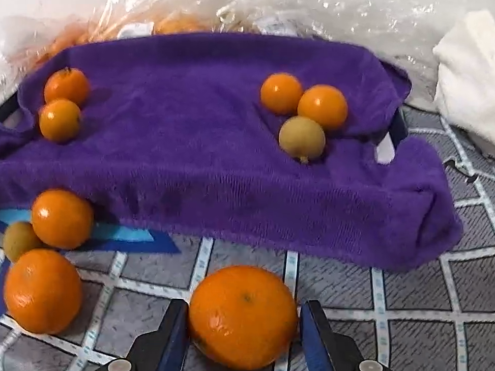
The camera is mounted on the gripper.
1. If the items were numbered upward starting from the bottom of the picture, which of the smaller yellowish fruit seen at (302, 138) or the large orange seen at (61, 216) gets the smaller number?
the large orange
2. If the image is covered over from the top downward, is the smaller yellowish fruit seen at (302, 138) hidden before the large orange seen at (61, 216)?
yes
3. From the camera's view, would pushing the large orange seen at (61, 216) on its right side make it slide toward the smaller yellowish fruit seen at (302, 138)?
no
